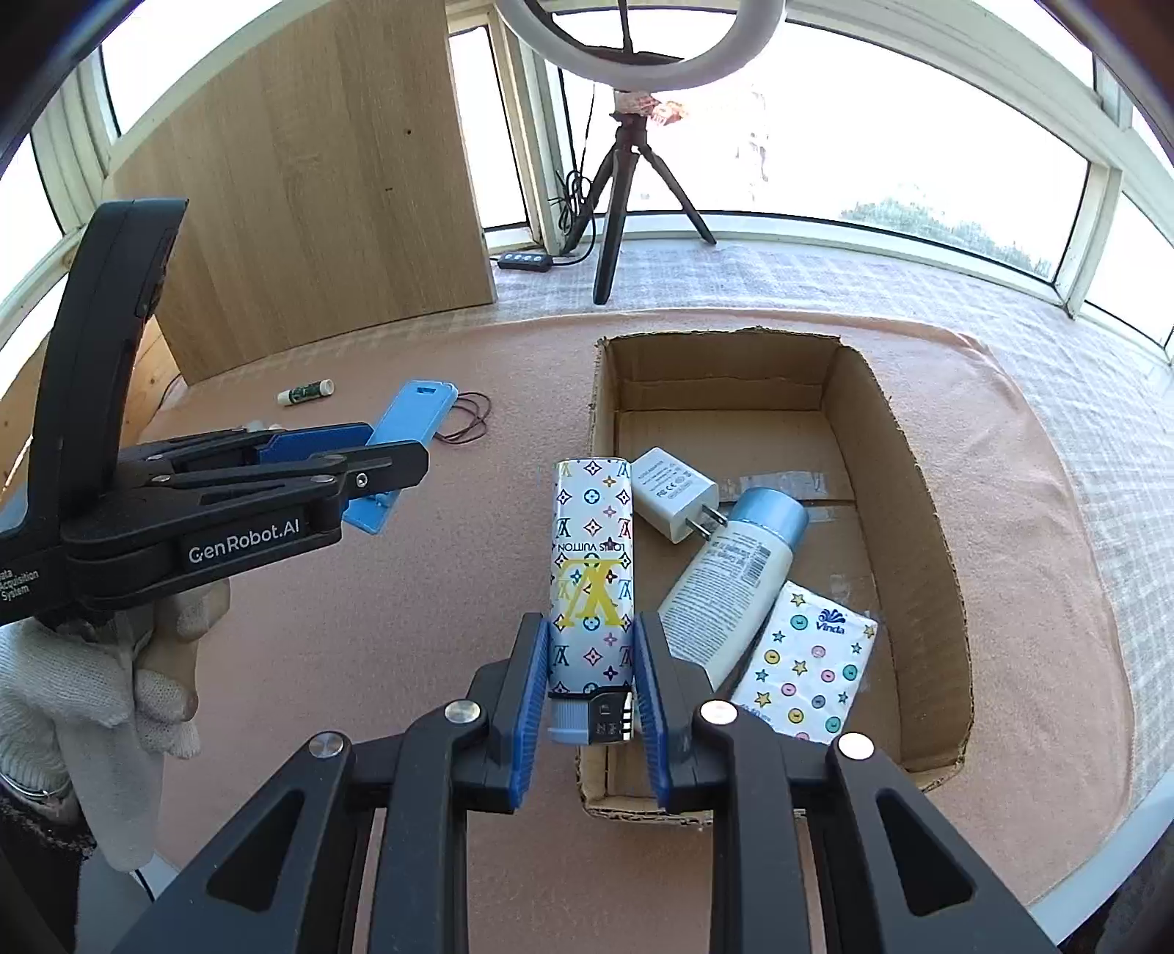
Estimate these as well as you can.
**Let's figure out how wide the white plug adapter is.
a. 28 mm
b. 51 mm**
b.

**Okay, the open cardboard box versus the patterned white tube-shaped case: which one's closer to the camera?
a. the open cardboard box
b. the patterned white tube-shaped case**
b.

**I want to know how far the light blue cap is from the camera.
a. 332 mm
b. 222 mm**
b.

